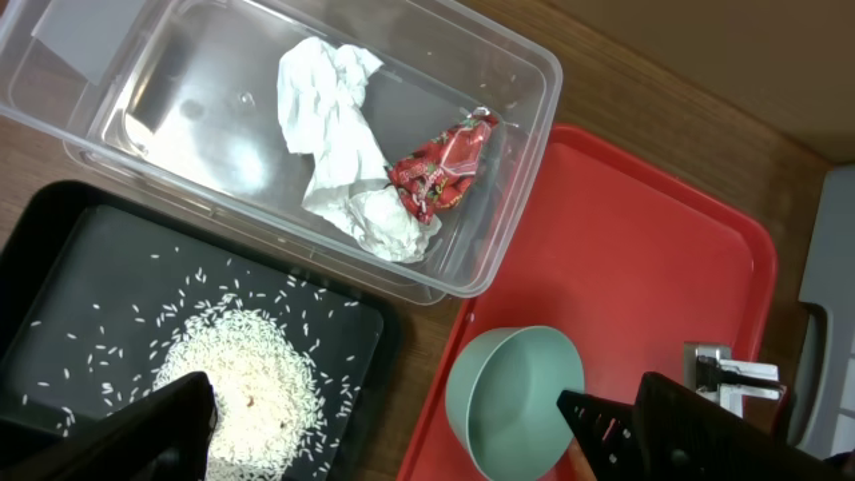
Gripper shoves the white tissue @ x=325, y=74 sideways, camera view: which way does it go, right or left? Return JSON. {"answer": "left"}
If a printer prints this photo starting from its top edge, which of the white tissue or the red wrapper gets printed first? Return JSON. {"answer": "the white tissue"}
